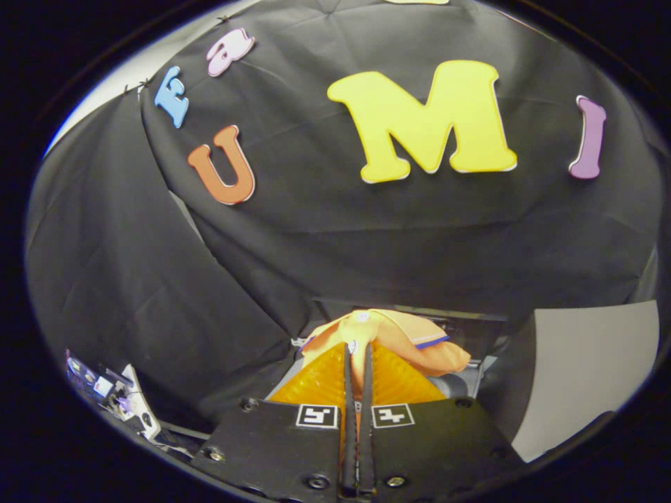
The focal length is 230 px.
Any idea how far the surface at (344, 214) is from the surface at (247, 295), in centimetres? 72.8
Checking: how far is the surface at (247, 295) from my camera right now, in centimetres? 107.5
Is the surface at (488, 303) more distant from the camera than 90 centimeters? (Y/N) N
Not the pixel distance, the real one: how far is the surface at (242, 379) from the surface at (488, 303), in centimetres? 134.6
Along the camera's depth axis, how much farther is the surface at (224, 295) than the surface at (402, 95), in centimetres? 64.7
